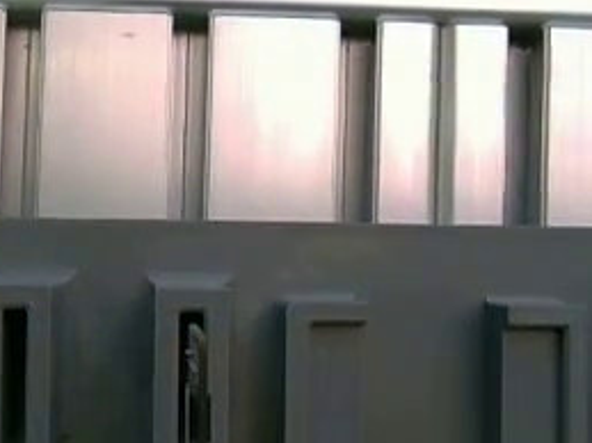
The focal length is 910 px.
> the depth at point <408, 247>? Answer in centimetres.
about 21.3 cm
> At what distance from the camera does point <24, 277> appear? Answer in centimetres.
about 19.6 cm
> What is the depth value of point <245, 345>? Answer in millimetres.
about 205 mm
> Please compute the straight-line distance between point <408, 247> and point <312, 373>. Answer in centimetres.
about 3.7 cm
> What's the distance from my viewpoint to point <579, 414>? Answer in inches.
about 8.1 in
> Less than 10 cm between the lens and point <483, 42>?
nope
